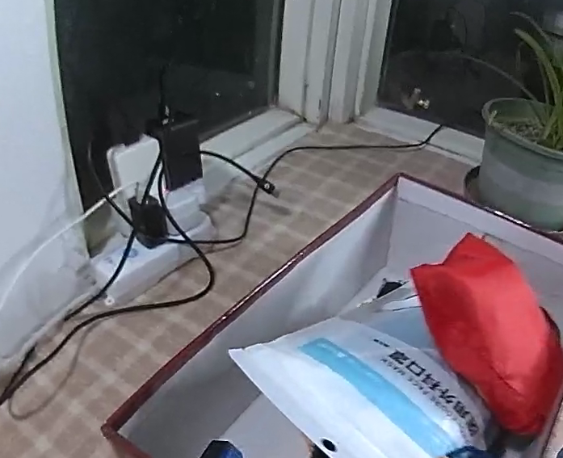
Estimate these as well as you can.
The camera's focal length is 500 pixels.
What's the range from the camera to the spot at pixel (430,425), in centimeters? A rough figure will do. Approx. 22 cm.
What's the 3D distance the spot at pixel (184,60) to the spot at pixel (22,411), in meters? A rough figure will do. Approx. 0.40 m.
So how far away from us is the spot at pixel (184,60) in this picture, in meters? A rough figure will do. Approx. 0.55 m.
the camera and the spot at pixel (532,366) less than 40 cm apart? Yes.
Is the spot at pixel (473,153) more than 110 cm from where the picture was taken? No.
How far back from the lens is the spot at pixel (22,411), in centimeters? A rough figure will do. Approx. 33 cm.
